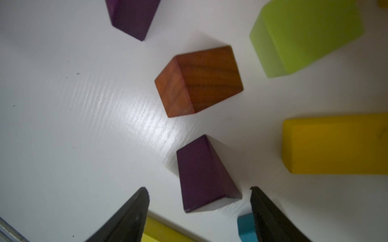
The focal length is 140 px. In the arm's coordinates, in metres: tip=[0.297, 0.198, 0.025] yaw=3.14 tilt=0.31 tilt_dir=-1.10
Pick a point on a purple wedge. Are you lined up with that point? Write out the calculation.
Purple wedge: pixel (203, 173)
Where the gripper would land: (198, 195)
Offset right in the picture ≈ 0.004 m
Offset up in the picture ≈ 0.016 m
Picture right, in the arm's axes = (cos(yaw), sin(yaw)) = (cos(3.14), sin(3.14)) = (-1.000, 0.002)
Picture up, in the arm's axes = (-sin(yaw), cos(yaw)) = (-0.002, -1.000)
Move = offset right · picture right + offset up · picture up = 0.004 · (-1.000, 0.002) + 0.016 · (-0.002, -1.000) = (-0.004, -0.016) m
New position = tip + move = (0.297, 0.198) + (-0.004, -0.016) = (0.293, 0.182) m
Length of the move = √((-0.004)² + (-0.016)²) = 0.016 m
Lined up (within 0.02 m)? 0.016 < 0.02, so yes
